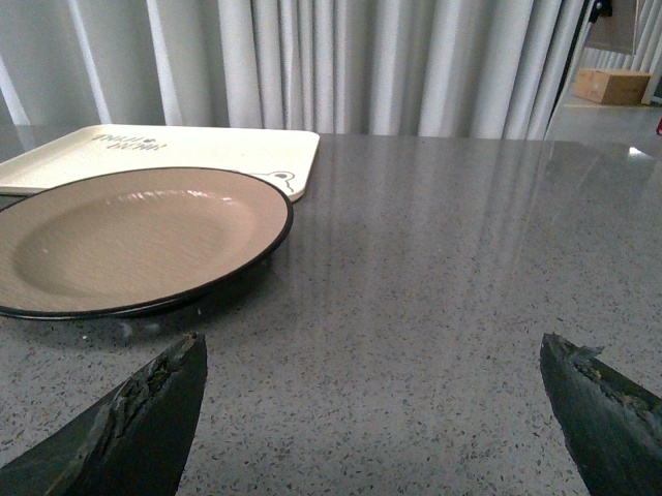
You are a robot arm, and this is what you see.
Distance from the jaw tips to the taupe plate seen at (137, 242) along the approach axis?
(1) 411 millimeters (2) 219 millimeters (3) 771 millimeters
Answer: 2
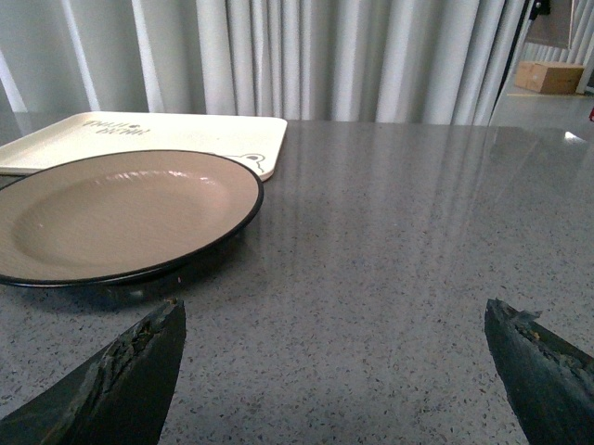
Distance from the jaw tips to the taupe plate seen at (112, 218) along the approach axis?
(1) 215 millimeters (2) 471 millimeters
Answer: 1
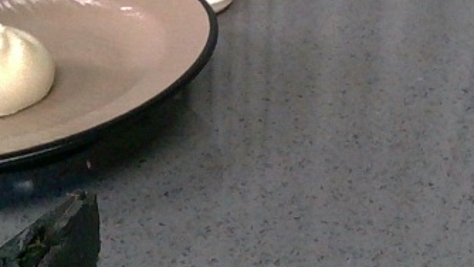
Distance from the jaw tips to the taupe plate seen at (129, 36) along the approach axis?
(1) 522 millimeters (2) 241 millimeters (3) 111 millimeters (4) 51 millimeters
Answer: 2
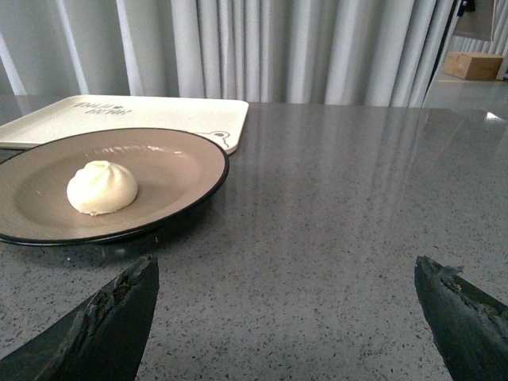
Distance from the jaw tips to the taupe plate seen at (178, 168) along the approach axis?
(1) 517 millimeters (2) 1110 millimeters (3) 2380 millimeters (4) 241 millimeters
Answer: 4
